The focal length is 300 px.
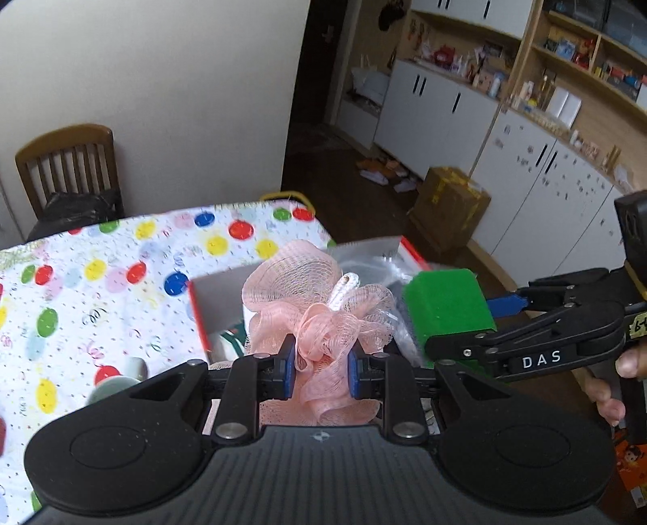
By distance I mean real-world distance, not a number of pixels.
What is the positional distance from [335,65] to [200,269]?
9.342 feet

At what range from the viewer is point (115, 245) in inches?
16.86

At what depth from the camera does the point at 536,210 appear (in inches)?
53.76

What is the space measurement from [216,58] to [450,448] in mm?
1184

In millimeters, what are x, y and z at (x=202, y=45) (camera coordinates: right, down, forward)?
(-408, -776, 776)

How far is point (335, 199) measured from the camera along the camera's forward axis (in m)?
1.977

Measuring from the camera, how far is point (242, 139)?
45.10 inches

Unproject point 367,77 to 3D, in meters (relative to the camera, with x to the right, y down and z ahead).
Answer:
(0.438, -1.762, 2.365)

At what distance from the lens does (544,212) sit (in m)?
1.325

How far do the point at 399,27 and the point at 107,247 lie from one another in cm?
288.3

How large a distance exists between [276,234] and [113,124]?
0.867 meters

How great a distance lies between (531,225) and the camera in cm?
141.5

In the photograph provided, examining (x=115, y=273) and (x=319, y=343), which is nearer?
(x=319, y=343)

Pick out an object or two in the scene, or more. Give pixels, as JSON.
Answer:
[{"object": "pink mesh bath pouf", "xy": [316, 307]}]

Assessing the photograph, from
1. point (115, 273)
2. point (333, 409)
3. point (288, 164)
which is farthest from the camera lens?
point (288, 164)

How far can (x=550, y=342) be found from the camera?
0.364 ft

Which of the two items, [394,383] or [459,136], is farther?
[459,136]

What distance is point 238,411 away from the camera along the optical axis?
0.067 metres
